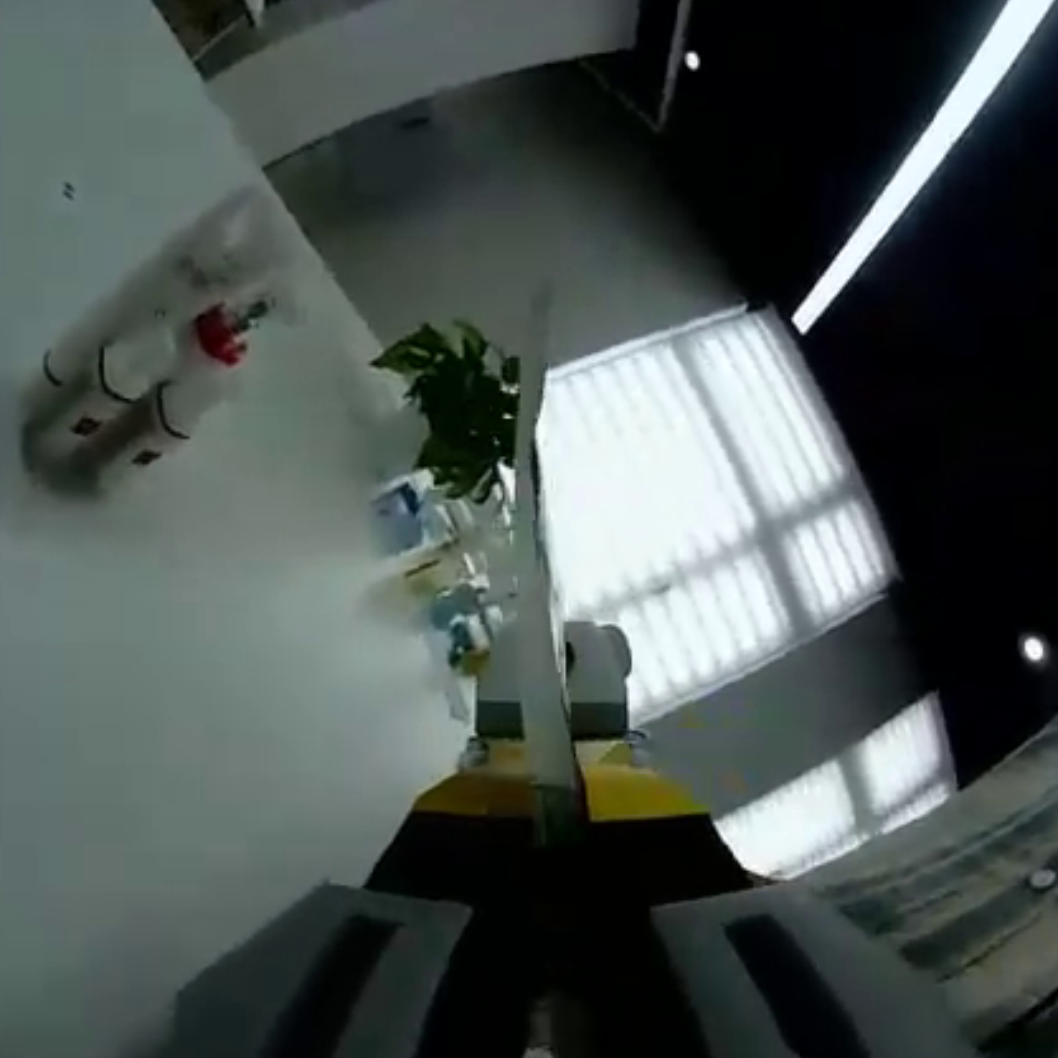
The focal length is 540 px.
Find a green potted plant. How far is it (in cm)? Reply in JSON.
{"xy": [460, 376], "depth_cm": 101.3}
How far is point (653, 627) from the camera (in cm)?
241.9
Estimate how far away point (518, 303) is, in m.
2.56
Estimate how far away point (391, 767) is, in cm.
51.9
